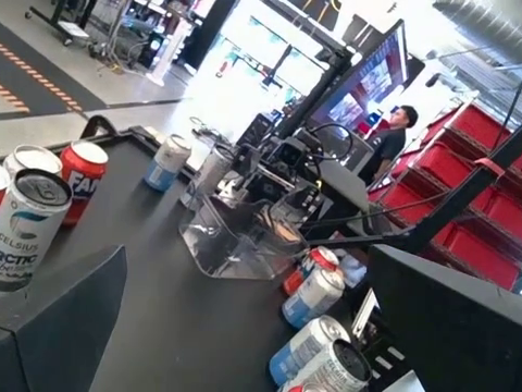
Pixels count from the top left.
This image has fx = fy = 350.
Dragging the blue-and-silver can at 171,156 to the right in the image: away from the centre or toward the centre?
Toward the centre
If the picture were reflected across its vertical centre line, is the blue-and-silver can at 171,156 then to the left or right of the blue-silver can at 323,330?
Right
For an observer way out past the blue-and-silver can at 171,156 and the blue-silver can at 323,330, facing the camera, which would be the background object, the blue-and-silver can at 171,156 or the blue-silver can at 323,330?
The blue-silver can
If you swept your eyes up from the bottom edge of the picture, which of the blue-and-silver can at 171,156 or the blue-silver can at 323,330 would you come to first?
The blue-silver can
